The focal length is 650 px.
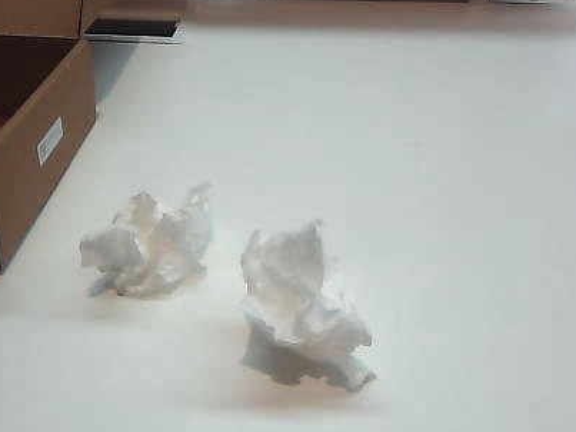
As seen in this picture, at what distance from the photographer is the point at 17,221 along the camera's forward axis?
13.26 inches

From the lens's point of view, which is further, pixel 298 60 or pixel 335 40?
pixel 335 40

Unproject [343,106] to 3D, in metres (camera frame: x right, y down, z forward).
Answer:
(0.042, -0.084, 0.506)

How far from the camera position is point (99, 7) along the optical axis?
484 millimetres

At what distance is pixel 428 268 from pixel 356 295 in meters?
0.045

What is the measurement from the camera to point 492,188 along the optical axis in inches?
16.28

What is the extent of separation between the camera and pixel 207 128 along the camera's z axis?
46.8cm

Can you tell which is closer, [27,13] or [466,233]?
[466,233]

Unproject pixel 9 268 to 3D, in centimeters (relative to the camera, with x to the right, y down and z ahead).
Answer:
(-14.4, 2.7, 32.7)

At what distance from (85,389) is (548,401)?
7.51 inches

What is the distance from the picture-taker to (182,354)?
283mm

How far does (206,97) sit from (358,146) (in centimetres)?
13.4

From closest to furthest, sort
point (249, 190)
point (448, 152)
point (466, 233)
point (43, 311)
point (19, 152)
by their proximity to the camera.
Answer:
point (43, 311), point (19, 152), point (466, 233), point (249, 190), point (448, 152)

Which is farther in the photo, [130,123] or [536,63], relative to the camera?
[536,63]

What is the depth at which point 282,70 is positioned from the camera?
56.1 centimetres

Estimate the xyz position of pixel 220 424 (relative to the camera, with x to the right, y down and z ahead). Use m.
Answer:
(-0.026, 0.082, 0.253)

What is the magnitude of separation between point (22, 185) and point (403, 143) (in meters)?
0.253

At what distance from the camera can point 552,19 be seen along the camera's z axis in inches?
27.46

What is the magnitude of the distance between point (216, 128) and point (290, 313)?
0.229 meters

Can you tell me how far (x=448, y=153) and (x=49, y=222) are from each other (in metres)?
0.261

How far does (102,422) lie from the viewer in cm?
25.0

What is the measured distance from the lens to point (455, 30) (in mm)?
659

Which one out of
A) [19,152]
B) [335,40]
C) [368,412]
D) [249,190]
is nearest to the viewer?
[368,412]
